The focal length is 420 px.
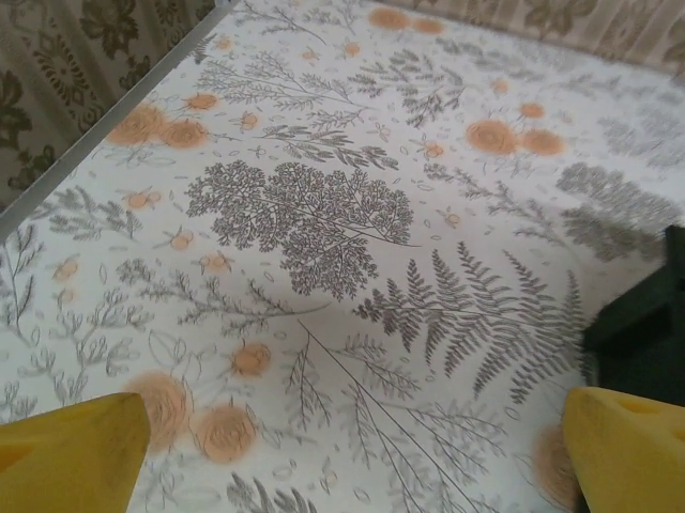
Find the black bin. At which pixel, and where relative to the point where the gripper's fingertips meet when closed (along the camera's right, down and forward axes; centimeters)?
[641, 342], offset (14.5, 0.8, 11.2)

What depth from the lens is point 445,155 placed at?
32.0 cm

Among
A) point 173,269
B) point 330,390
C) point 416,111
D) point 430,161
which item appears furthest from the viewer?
point 416,111

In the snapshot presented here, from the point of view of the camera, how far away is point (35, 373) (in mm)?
219

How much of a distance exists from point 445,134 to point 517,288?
0.140 meters

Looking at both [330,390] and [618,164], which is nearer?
[330,390]

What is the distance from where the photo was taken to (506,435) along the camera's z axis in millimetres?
216

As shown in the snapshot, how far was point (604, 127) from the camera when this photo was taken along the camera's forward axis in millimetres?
348

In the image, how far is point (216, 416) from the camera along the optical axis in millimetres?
213

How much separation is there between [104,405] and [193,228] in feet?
0.669

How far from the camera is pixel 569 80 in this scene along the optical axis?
0.381 m

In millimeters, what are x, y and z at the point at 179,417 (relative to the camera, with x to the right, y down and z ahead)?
(-85, 82, 212)

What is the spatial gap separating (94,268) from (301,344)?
0.137 m

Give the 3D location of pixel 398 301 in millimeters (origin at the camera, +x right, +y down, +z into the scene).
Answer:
(32, 27, 253)

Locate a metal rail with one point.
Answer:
(97, 128)

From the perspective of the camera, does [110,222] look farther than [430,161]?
No

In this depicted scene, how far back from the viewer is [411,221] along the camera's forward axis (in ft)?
0.937

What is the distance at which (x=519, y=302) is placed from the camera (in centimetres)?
25.8

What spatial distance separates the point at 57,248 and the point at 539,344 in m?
0.302
